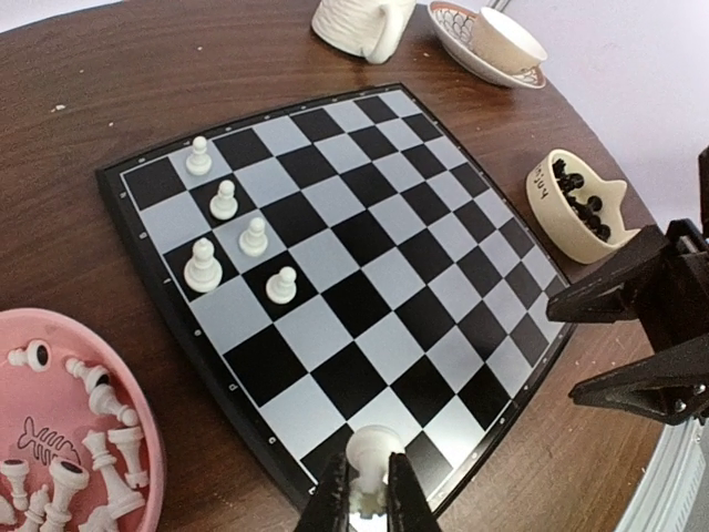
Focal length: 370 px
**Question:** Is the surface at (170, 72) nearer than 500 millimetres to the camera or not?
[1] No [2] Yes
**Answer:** 2

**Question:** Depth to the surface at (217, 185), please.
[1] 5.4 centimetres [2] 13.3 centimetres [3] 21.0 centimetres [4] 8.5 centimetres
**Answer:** 3

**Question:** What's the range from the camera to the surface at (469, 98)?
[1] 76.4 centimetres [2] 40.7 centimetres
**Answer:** 2

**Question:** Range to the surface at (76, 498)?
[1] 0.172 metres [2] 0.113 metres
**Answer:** 2

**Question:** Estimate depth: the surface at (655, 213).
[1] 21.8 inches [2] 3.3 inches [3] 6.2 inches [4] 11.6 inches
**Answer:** 1

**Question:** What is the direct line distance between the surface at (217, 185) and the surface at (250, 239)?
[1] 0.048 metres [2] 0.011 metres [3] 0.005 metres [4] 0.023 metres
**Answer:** 1

